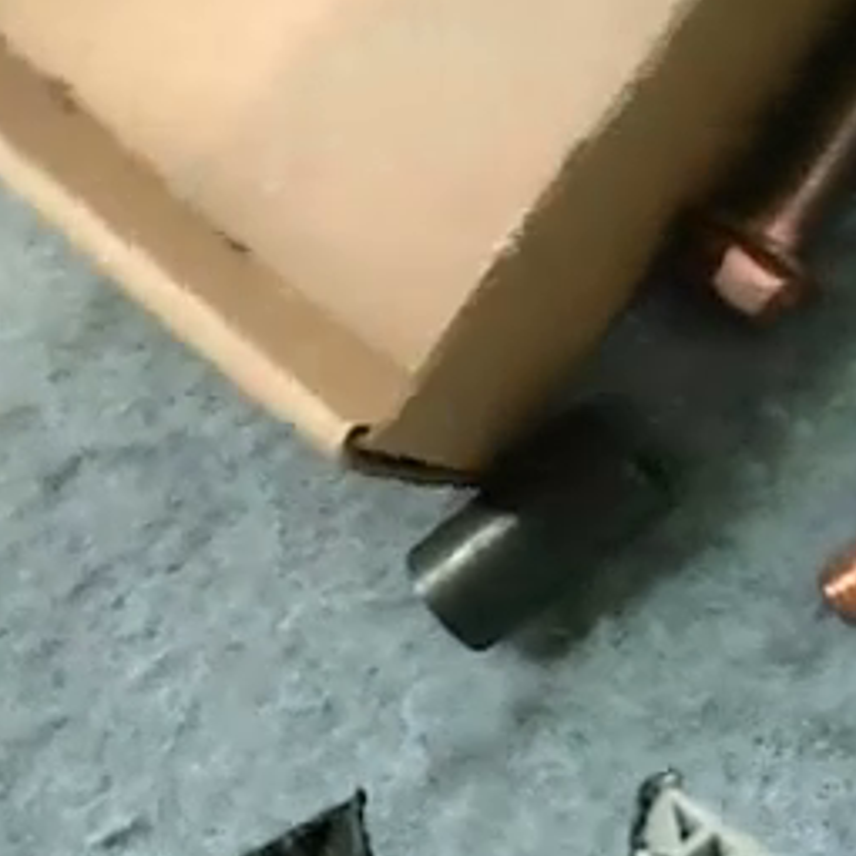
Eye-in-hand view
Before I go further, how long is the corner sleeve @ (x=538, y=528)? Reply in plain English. The overall length of the corner sleeve @ (x=538, y=528) works out to 3.5 cm.
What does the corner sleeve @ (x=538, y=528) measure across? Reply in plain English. To fit around the corner sleeve @ (x=538, y=528), the fingers should spread 1.9 cm.
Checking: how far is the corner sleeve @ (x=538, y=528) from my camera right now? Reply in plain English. The corner sleeve @ (x=538, y=528) lies at roughly 20.0 cm from the camera.
